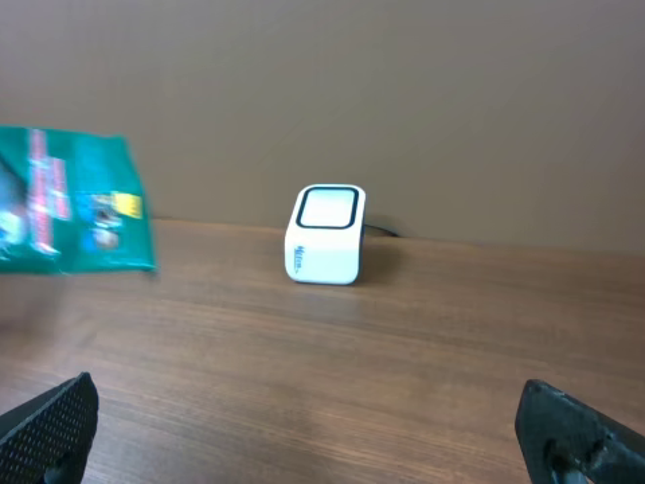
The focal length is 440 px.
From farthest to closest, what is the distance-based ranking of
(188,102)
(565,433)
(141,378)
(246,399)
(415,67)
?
1. (188,102)
2. (415,67)
3. (141,378)
4. (246,399)
5. (565,433)

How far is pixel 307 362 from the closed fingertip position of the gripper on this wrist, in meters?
0.315

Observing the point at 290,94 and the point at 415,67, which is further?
the point at 290,94

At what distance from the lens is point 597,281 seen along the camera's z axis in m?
0.507

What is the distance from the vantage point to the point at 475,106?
1.788 ft

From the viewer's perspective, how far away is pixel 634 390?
35.3 cm

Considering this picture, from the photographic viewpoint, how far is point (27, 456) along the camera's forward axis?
0.070 metres

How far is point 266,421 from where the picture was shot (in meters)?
0.337

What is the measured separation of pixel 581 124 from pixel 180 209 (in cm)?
60.2

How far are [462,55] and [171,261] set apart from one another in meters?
0.462

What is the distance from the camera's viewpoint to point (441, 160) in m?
0.585

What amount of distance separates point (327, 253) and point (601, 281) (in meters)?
0.315

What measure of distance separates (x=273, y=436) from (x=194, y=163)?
49.7cm

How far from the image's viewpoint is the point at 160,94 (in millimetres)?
667

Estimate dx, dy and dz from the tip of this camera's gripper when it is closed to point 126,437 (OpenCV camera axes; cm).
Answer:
(-14.7, 11.6, 23.3)

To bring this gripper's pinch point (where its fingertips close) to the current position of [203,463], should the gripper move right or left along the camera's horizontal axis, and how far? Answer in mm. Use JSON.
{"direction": "left", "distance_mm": 81}

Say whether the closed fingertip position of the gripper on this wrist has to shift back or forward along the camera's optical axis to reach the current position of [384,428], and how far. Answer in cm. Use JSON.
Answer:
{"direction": "forward", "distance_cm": 23.3}

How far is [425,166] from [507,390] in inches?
12.82

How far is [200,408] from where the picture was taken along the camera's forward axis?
0.352 m

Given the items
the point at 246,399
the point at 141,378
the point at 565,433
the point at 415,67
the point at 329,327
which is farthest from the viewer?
the point at 415,67

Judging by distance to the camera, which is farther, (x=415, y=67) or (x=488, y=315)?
(x=415, y=67)

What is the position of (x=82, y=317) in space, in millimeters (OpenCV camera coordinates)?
(-273, 86, 483)

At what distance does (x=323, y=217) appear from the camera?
0.538 meters

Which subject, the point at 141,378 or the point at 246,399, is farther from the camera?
the point at 141,378

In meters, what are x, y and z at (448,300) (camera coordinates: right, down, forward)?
(0.138, 0.064, 0.484)

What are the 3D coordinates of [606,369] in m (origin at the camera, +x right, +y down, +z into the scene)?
(0.242, 0.108, 0.377)

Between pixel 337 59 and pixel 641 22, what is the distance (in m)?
0.332
